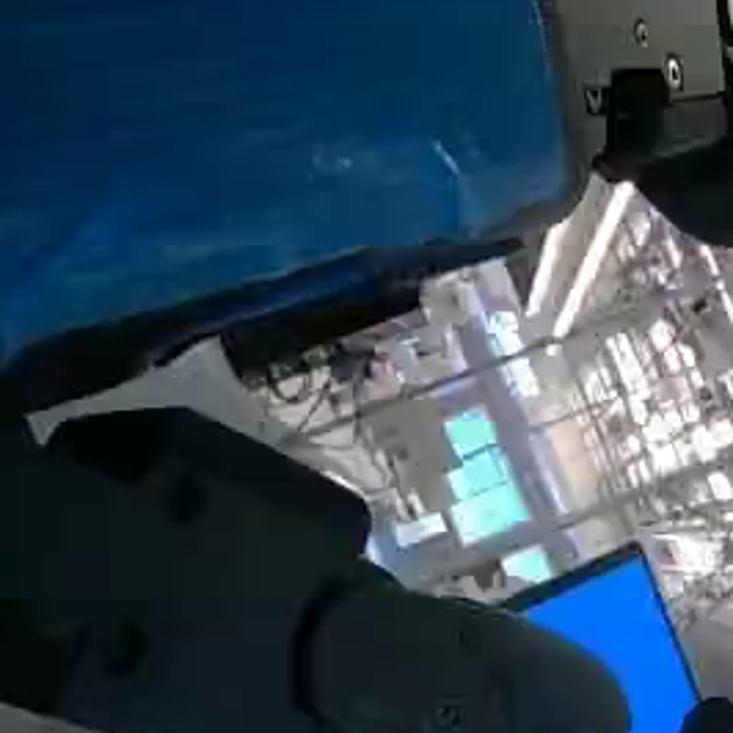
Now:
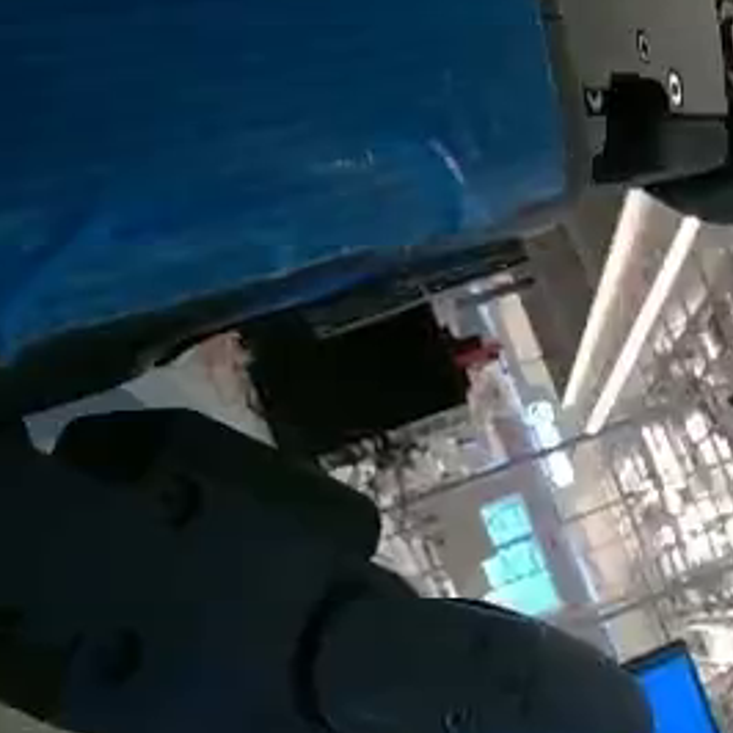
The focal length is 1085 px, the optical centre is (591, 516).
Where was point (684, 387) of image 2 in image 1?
[648, 294]
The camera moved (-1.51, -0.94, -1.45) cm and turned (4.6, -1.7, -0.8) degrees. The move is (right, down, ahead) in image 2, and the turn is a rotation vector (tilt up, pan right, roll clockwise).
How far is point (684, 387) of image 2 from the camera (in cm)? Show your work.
Match in image 1: (648, 294)
Lens distortion: small
Without the rotation = (648, 294) rotated by (-4.6, 1.7, 0.8) degrees = (682, 384)
Shift in y = 384 - 387 = -3 px, too small to triangulate
Depth ≈ 569.9 cm
